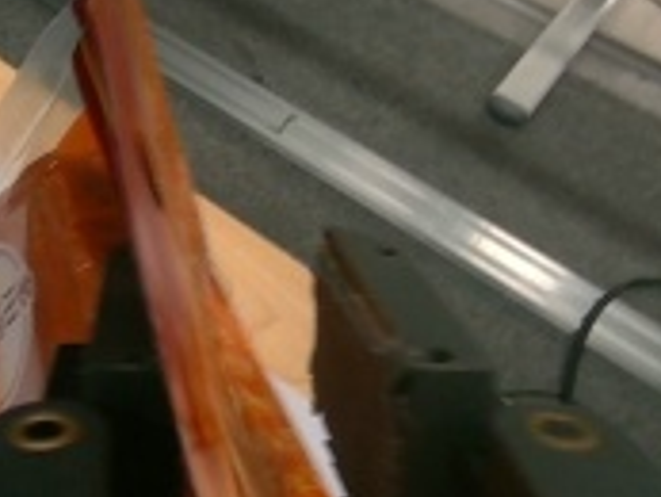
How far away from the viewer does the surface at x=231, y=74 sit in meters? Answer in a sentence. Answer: The distance between the lens and the surface at x=231, y=74 is 1.36 m.
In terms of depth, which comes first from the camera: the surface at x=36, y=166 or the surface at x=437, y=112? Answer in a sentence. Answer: Depth-wise, of the surface at x=36, y=166 and the surface at x=437, y=112, the nearer is the surface at x=36, y=166.
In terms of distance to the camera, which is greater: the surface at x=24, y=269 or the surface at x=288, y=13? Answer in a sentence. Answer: Of the two, the surface at x=24, y=269 and the surface at x=288, y=13, the farther is the surface at x=288, y=13.
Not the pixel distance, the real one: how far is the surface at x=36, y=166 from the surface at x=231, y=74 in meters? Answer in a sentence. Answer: As the crow flies, the surface at x=36, y=166 to the surface at x=231, y=74 is 1.24 m.
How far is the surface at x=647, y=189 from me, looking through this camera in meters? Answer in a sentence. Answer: Looking through the camera, the surface at x=647, y=189 is about 1.42 m away.
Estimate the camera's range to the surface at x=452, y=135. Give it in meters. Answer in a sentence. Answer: From the viewpoint of this photo, the surface at x=452, y=135 is 1.40 m away.
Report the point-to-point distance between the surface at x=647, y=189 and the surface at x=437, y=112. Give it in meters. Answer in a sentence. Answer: distance from the surface at x=647, y=189 to the surface at x=437, y=112 is roughly 0.35 m
